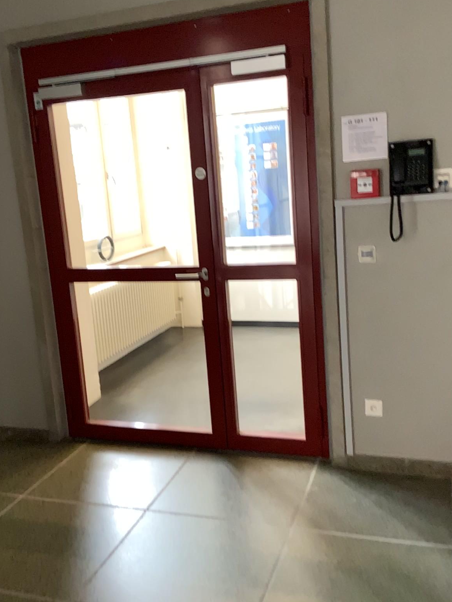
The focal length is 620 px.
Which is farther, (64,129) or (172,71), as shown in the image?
(64,129)

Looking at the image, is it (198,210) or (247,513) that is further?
(198,210)

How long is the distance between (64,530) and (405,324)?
1918 mm

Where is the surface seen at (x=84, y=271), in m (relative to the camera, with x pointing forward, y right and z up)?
(3.78, -0.87, 0.18)

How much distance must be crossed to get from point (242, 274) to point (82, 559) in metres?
1.62

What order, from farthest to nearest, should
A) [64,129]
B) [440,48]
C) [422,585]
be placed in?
[64,129], [440,48], [422,585]

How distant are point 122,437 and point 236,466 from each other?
0.80 meters

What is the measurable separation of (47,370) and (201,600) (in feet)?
6.48

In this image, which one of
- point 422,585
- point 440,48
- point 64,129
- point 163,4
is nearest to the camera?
point 422,585

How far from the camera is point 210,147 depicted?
10.9 feet

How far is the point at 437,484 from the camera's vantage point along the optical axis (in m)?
3.09

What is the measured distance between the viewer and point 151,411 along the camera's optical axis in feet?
13.9

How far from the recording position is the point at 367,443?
332 centimetres

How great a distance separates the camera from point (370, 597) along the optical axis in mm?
2339

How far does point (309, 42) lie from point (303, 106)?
0.99 ft

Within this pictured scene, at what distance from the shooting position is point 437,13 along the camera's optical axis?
273 cm

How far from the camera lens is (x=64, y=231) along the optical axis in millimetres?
3753

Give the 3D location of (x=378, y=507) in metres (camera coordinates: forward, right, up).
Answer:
(2.92, 0.72, -0.97)

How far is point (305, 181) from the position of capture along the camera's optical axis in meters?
3.06

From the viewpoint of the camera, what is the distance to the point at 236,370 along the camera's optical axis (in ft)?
16.0

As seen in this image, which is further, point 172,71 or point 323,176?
point 172,71

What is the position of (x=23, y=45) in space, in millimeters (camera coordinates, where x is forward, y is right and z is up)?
(3463, -1152, 1459)

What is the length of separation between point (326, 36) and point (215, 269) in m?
1.31
